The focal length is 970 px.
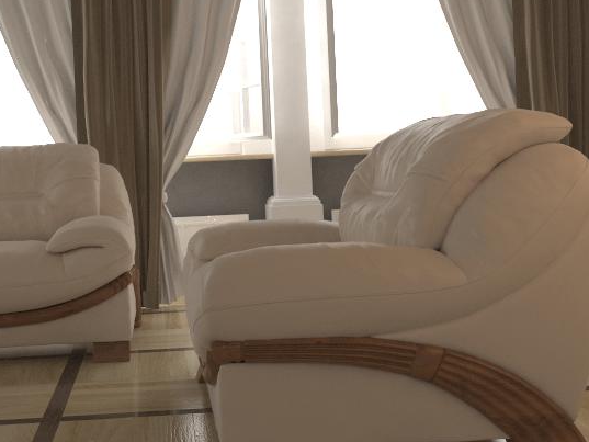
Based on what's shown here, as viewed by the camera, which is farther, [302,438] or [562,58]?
[562,58]

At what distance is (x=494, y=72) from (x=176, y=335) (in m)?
2.32

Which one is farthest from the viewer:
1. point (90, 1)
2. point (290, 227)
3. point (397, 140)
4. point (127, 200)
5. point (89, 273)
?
point (90, 1)

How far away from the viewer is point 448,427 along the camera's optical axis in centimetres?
245

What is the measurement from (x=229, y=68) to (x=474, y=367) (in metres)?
3.88

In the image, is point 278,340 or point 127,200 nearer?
point 278,340

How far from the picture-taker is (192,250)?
341cm

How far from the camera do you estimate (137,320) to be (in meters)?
4.62

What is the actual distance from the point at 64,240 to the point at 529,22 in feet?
9.39

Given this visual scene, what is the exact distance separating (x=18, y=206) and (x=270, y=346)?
227 cm

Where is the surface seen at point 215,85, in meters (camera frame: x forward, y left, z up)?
(5.23, 0.43, 0.74)

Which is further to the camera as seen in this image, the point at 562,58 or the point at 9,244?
the point at 562,58

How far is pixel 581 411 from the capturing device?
300 centimetres

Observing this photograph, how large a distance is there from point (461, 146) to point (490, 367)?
0.57 metres

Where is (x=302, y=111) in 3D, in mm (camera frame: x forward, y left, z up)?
(5636, -43, 636)

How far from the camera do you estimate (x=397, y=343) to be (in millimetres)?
2406

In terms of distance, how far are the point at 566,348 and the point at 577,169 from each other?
0.44 metres

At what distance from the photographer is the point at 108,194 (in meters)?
4.48

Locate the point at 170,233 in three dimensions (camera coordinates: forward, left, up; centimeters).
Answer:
(520, 67, -7)

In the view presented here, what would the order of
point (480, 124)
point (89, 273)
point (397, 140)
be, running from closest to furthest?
point (480, 124), point (397, 140), point (89, 273)

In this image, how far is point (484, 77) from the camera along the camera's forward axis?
5.40 meters

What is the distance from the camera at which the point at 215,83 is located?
206 inches

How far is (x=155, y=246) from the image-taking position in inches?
200
